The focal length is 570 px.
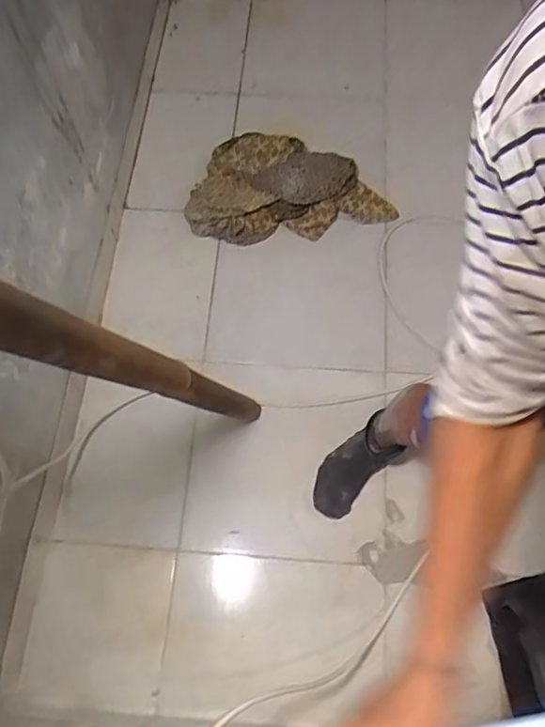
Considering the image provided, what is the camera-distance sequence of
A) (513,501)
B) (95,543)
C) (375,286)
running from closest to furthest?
(513,501)
(95,543)
(375,286)

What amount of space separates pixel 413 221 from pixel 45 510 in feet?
3.396

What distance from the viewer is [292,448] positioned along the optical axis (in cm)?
118.8

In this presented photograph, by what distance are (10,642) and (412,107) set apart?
155.5cm

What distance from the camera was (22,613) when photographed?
1.034 metres

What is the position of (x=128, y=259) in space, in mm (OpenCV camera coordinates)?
(-347, -250, 1369)

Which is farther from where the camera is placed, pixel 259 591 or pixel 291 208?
pixel 291 208

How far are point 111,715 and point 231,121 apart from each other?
1618 millimetres

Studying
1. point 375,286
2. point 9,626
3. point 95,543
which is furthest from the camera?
point 375,286

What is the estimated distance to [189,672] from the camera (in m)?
1.038

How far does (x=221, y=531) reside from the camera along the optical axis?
1.135 m

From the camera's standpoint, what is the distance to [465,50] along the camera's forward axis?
1.602 m

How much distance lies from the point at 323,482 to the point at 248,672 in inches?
14.74

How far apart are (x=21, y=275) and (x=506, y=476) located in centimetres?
83.4

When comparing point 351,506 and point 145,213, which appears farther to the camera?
point 145,213

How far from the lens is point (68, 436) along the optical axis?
1.131 meters

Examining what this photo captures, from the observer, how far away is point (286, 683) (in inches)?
39.87

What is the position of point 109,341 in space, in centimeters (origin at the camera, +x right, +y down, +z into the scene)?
(-16.2, -2.2, 56.6)

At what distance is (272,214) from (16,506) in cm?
84.7

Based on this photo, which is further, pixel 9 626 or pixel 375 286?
pixel 375 286

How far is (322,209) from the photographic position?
1377 mm

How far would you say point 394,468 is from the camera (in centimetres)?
114.8

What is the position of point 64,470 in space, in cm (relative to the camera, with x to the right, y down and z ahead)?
(-41.7, 21.3, 113.8)
